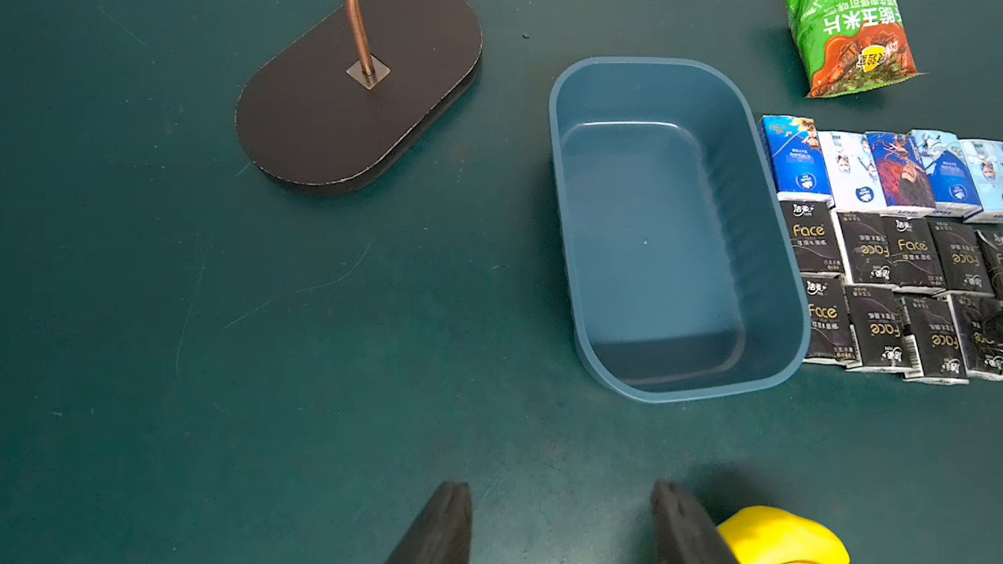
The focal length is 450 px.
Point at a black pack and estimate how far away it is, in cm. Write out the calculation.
Position in the image: (807, 214)
Opposite edges: (802, 200), (824, 275)
Apparent span = sqrt((824 - 802)**2 + (275 - 200)**2) = 78 px
Actual span ~ 6.1 cm
Depth = focal length * actual span / apparent span = 450 * 6.1 / 78 = 35.2 cm
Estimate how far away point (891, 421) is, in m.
0.35
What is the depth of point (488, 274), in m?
0.34
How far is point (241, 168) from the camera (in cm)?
33.7
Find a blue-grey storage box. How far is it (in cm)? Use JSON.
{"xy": [689, 307], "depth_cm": 35.5}
